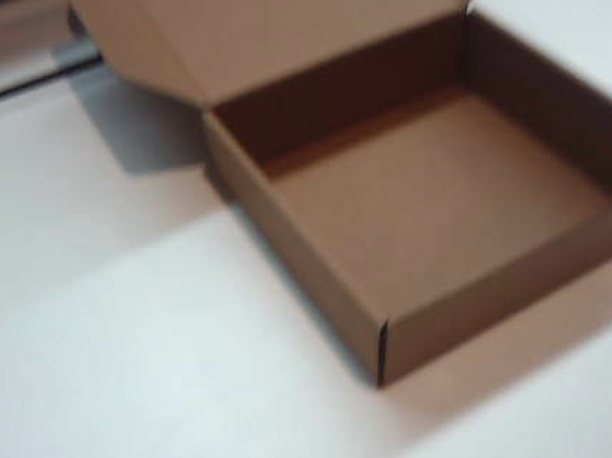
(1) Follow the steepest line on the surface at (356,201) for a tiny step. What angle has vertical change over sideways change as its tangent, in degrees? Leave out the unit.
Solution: 0
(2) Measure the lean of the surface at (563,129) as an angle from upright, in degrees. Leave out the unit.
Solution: 0
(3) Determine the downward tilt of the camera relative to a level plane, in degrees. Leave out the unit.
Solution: 48
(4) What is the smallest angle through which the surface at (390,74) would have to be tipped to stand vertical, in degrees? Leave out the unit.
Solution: 1
